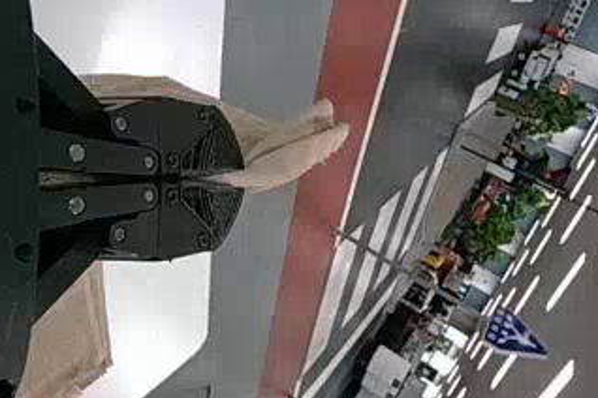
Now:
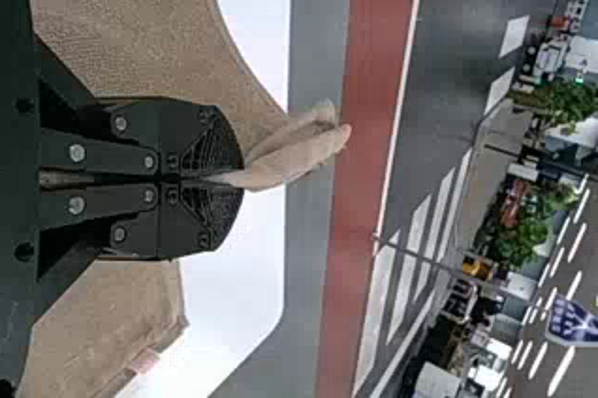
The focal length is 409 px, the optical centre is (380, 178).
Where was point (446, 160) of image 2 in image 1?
[421, 157]
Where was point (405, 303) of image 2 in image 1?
[364, 290]
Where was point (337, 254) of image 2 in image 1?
[298, 244]
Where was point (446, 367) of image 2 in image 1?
[399, 351]
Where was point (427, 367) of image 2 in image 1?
[381, 350]
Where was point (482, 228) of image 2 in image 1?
[452, 222]
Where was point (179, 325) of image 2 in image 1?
[104, 364]
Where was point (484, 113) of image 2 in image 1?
[465, 114]
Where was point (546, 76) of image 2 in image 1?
[532, 83]
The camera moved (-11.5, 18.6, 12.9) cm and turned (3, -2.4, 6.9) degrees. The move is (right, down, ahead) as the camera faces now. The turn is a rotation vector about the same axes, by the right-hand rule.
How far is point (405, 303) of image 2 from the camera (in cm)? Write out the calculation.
Same point in image 1: (364, 290)
Lens distortion: small
Corrected for the turn = (364, 290) rotated by (-3, 2.4, -6.9) degrees = (396, 313)
Parallax in y = 313 − 303 = 10 px
Pixels from centre = 313 − 178 = 135 px
Depth = (focal length × move down − pixels from centre × move ahead) / parallax = (409 × 18.6 − 135 × 12.9) / 10 = (7607.4 − 1741.5) / 10 = 5865.9 / 10 = 586.6 cm
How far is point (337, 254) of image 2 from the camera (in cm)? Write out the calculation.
Same point in image 1: (298, 244)
Lens distortion: small
Corrected for the turn = (298, 244) rotated by (-3, 2.4, -6.9) degrees = (325, 274)
Parallax in y = 274 − 254 = 20 px
Pixels from centre = 274 − 178 = 96 px
Depth = (focal length × move down − pixels from centre × move ahead) / parallax = (409 × 18.6 − 96 × 12.9) / 20 = (7607.4 − 1238.4) / 20 = 6369 / 20 = 318.4 cm
